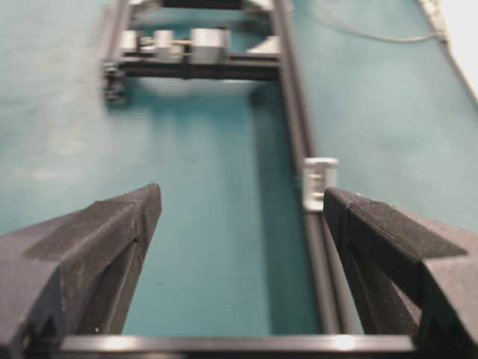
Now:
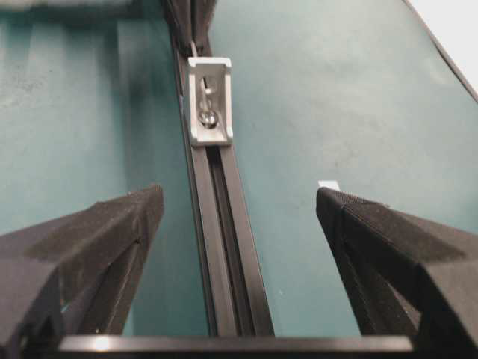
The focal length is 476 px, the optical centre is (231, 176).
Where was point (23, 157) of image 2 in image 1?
[193, 212]
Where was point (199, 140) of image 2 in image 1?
[310, 209]
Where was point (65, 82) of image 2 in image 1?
[212, 157]
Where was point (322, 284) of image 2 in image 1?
hidden
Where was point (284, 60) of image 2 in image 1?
[362, 136]
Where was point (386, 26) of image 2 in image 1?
[442, 104]
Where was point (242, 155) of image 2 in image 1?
hidden
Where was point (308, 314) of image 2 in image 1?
hidden
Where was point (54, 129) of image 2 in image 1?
[209, 192]
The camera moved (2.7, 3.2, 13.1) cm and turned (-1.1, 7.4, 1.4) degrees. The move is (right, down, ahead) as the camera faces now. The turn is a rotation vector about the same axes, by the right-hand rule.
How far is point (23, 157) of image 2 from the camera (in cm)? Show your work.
Same point in image 1: (193, 212)
Lens distortion: small
Corrected for the turn = (193, 212) rotated by (1.1, -7.4, -1.4) degrees = (131, 205)
Parallax in x = 131 - 23 = 108 px
Pixels from centre = 131 - 231 = -100 px
Depth = (focal length × move right - pixels from centre × move ahead) / parallax = (476 × 2.7 - (-100) × 13.1) / 108 = (1285.2 - (-1310)) / 108 = 2595.2 / 108 = 24.0 cm
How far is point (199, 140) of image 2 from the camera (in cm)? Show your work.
Same point in image 1: (310, 209)
Lens distortion: small
Corrected for the turn = (310, 209) rotated by (1.1, -7.4, -1.4) degrees = (248, 198)
Parallax in y = 198 - 140 = 58 px
Pixels from centre = 198 - 176 = 22 px
Depth = (focal length × move down - pixels from centre × move ahead) / parallax = (476 × 3.2 - 22 × 13.1) / 58 = (1523.2 - 288.2) / 58 = 1235 / 58 = 21.3 cm
